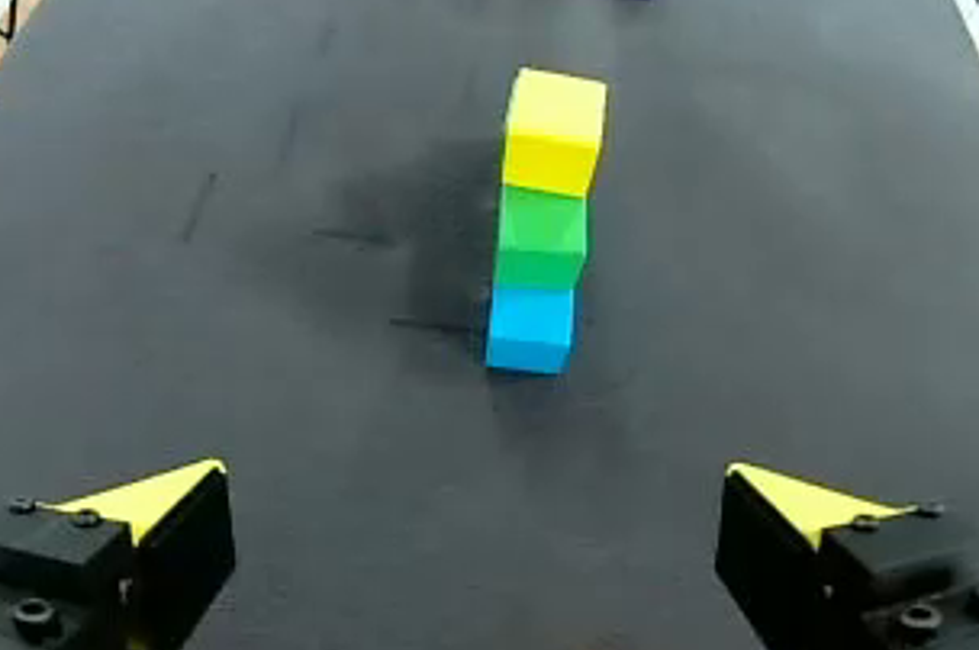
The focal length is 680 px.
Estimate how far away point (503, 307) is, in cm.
24.9
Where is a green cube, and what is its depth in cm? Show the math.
Position in the image: (539, 220)
Endpoints: (538, 288), (546, 195)
Span in the image = sqrt((546 - 538)**2 + (288 - 195)**2) = 93 px
Physical span ~ 3.4 cm
Depth = focal length * physical span / span in the image = 680 * 3.4 / 93 = 24.9 cm
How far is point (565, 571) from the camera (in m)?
0.227
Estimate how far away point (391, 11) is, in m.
0.378
